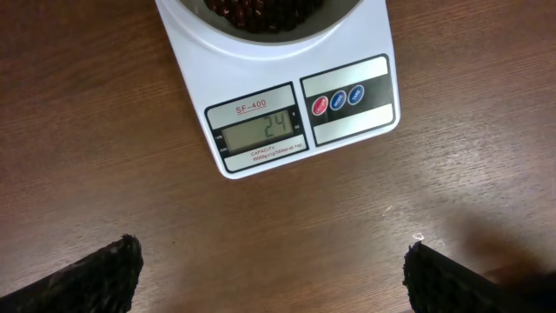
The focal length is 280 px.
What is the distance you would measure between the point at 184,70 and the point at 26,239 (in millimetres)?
204

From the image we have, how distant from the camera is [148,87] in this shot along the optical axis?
0.220m

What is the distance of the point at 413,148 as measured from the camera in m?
0.253

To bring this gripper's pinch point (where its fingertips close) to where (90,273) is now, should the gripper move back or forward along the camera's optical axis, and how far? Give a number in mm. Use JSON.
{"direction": "back", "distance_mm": 22}

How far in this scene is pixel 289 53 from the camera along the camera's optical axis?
0.198 metres

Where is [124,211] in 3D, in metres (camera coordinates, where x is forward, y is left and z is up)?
(0.242, 0.133, -0.047)

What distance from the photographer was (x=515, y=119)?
25.5 centimetres

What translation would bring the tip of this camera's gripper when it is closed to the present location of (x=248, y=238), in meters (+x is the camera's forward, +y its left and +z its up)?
(0.165, 0.027, -0.041)

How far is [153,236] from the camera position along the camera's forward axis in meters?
0.250

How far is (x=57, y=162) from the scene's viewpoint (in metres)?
0.227

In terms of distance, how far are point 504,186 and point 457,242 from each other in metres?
0.070

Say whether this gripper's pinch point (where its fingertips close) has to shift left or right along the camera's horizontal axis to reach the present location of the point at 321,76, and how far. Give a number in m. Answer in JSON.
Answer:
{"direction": "right", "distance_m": 0.033}

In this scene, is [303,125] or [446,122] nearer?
[303,125]

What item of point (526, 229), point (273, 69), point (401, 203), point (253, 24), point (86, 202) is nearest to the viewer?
point (253, 24)

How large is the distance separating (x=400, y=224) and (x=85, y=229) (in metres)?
0.286

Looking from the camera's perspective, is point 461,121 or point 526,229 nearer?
point 461,121

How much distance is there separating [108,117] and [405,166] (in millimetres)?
256

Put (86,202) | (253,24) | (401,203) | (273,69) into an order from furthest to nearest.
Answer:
(401,203) → (86,202) → (273,69) → (253,24)

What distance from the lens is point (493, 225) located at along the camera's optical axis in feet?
0.926

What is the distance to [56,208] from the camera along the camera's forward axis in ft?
0.775

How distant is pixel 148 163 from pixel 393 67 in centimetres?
21.0

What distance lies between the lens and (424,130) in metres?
0.250

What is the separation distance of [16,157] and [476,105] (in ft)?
1.278

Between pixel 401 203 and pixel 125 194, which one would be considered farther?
pixel 401 203

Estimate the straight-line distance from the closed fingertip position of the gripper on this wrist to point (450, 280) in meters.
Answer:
0.051

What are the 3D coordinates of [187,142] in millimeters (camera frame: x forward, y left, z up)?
(233, 76, 12)

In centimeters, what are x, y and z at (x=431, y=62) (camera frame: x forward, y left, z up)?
(23.5, -12.8, 8.0)
